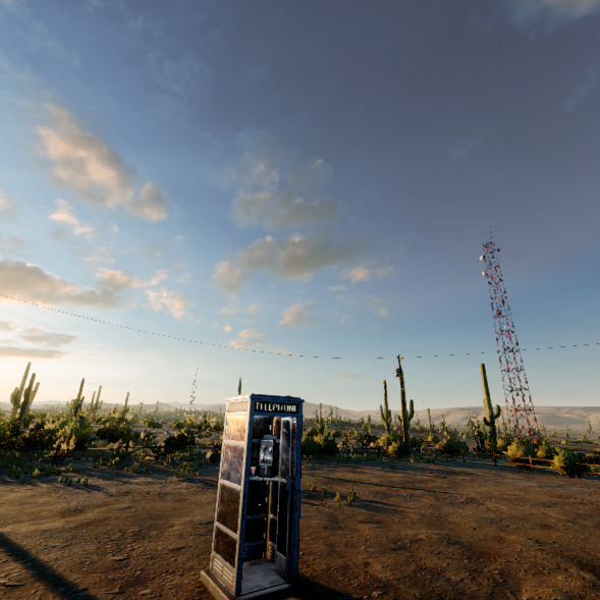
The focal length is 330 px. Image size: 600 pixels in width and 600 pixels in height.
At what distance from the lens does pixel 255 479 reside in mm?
5474

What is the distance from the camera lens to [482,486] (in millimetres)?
13542

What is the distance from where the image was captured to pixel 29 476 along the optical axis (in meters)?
12.8

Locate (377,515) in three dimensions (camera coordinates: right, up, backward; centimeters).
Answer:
(215, -604, -873)

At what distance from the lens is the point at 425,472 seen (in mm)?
18146

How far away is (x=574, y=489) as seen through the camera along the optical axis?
13106mm

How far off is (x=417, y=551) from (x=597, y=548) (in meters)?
3.86

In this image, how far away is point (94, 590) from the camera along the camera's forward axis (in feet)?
14.9

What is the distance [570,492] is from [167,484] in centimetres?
1570

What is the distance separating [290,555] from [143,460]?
17.2 metres

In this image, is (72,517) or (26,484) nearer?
(72,517)

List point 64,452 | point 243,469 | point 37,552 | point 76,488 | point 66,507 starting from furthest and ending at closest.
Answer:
point 64,452 > point 76,488 > point 66,507 > point 37,552 > point 243,469

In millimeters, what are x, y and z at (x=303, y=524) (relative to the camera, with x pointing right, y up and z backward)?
(88, -5530, -7760)

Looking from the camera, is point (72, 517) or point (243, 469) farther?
point (72, 517)

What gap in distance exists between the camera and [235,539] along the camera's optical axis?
4.46 m

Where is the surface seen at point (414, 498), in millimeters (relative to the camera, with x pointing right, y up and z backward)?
(3997, -7030, -11020)

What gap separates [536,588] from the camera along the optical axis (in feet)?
15.7

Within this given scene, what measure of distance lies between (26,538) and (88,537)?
1.08 metres

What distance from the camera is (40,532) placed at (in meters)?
6.77

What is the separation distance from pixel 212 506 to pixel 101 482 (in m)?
5.61

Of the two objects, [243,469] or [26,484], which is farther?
[26,484]

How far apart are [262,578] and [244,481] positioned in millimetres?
1465

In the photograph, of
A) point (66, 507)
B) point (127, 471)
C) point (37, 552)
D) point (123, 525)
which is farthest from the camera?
point (127, 471)
